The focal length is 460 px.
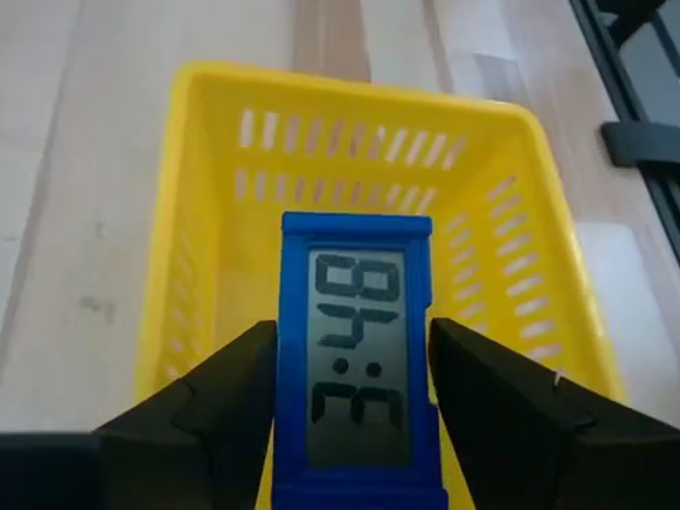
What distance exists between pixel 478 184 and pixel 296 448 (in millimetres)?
110

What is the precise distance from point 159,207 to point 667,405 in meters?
0.204

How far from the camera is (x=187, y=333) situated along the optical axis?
121mm

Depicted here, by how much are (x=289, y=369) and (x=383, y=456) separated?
0.025 m

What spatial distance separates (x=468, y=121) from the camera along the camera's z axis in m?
0.145

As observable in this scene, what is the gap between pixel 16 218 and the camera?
0.153m

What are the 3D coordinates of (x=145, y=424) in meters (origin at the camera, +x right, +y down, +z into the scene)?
(-0.025, 0.022, 0.058)

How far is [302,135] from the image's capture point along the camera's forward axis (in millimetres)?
144

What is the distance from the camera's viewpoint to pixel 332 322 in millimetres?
98

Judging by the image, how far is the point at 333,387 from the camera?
0.308 feet

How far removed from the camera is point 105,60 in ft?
0.628

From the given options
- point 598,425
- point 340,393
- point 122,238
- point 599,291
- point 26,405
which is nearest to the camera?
point 598,425

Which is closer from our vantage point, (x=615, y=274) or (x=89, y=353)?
(x=89, y=353)

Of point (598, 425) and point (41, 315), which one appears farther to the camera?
point (41, 315)

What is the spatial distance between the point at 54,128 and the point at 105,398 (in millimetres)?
107

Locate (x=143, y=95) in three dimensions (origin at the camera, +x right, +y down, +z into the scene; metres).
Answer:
(-0.083, -0.067, 0.188)

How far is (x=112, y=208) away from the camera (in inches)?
6.42

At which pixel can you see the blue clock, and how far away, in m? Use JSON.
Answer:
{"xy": [357, 354], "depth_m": 0.096}
